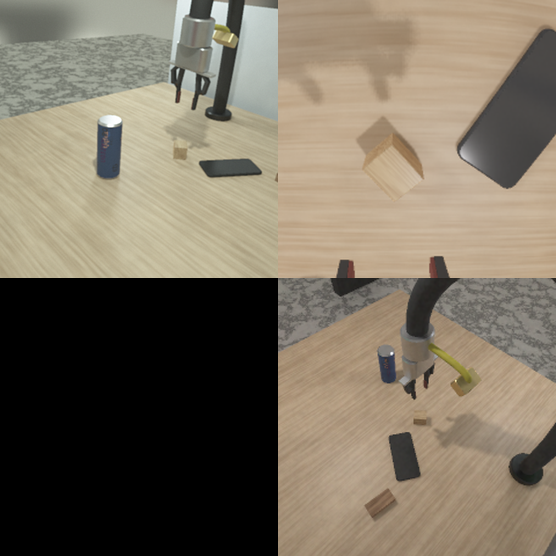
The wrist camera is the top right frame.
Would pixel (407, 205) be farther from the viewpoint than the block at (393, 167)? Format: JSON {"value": true}
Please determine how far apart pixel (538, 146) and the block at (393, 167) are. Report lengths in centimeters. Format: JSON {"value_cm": 13}
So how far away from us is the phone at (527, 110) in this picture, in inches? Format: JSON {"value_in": 11}
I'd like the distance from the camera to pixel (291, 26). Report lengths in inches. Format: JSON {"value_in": 10}
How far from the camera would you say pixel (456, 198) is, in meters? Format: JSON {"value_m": 0.31}
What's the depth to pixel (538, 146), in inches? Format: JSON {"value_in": 11}
